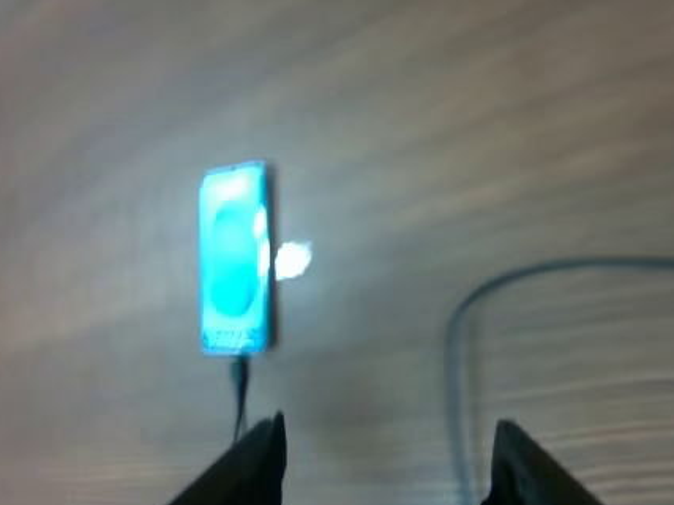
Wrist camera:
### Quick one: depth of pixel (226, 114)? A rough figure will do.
Approx. 44 cm.

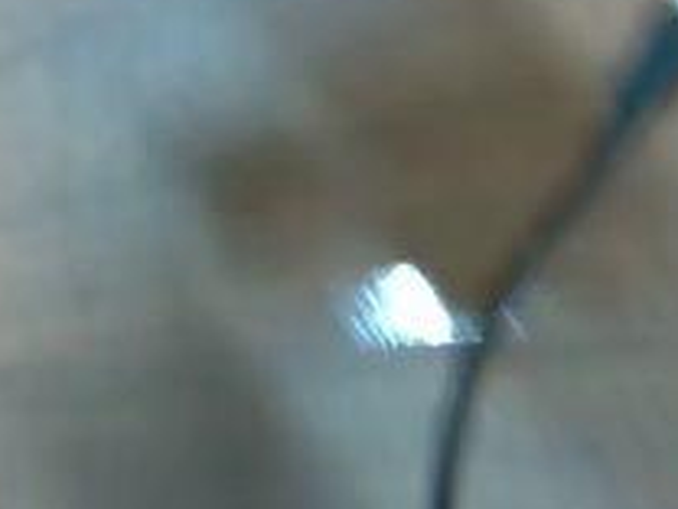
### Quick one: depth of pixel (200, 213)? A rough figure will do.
Approx. 34 cm.

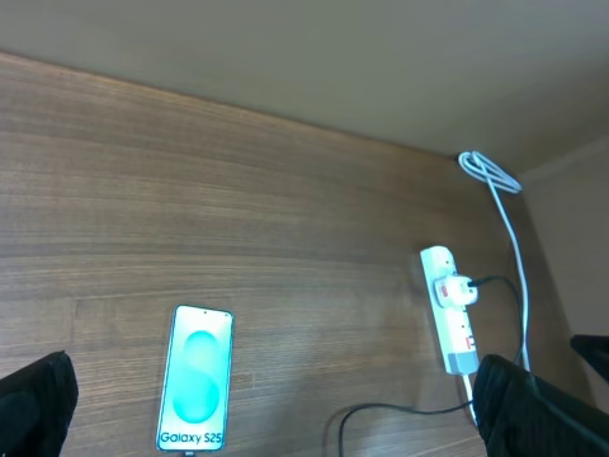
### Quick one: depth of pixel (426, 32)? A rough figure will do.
Approx. 52 cm.

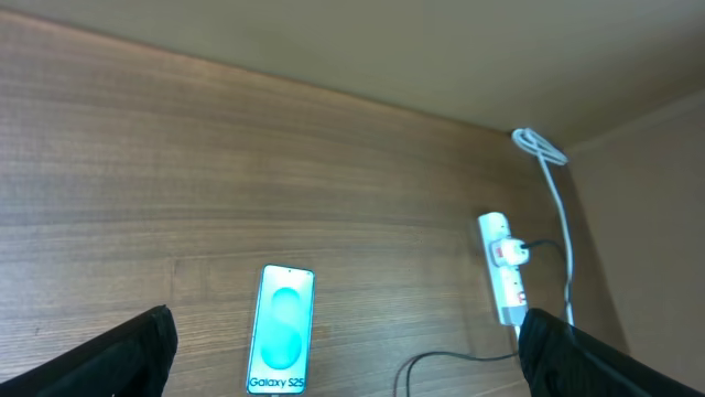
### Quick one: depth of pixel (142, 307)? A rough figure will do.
Approx. 37 cm.

